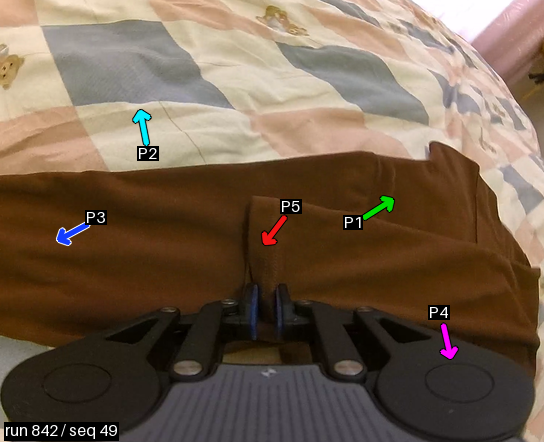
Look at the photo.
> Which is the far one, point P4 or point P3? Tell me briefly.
Of point P4 and point P3, the one sitting further away is point P3.
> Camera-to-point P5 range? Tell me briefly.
Point P5 sits 163 millimetres from the camera.
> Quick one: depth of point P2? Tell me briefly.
In camera coordinates, point P2 has a depth of 177 millimetres.
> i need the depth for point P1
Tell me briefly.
Point P1 appears at a camera distance of 211 millimetres.
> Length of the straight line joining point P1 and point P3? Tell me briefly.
distance from point P1 to point P3 is roughly 243 millimetres
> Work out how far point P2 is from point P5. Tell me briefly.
The estimated distance from point P5 to point P2 is 133 millimetres.
